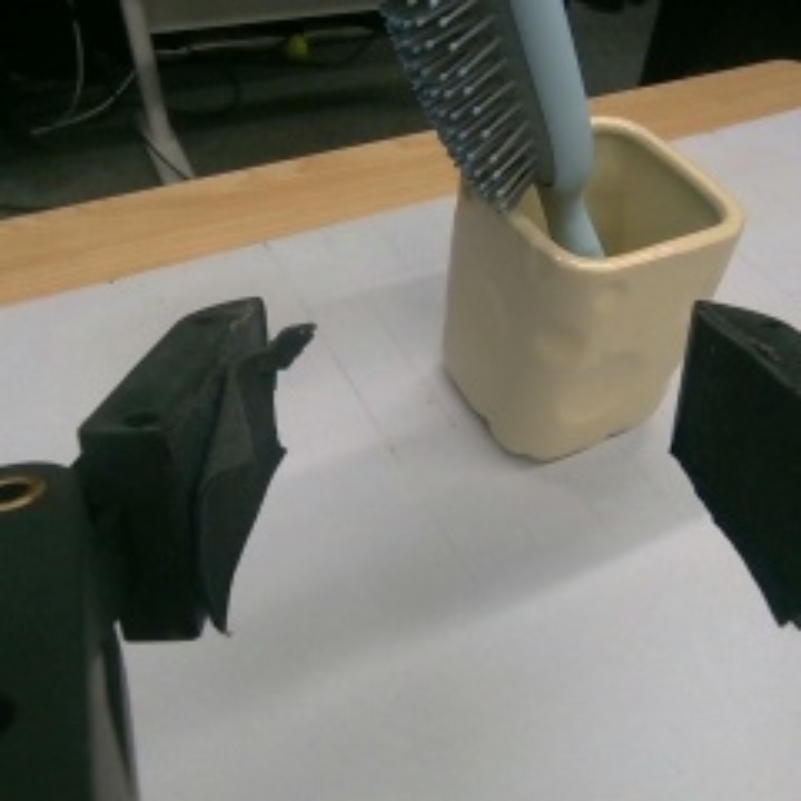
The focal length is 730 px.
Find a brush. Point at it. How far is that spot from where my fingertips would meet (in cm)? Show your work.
Where the fingertips would meet: pixel (473, 369), depth ≈ 10.8 cm
Brush: pixel (485, 58), depth ≈ 19.7 cm
Ahead = object depth − fingertip depth = 19.7 − 10.8 = 8.9 cm
Right of the fingertips ≈ 0.7 cm
Down from the fingertips ≈ -8.9 cm
Total distance = √(ahead² + right² + down²) = √(8.9² + 0.7² + (-8.9)²) = 12.6 cm
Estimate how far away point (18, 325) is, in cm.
33.2
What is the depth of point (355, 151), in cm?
48.3
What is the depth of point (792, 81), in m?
0.60
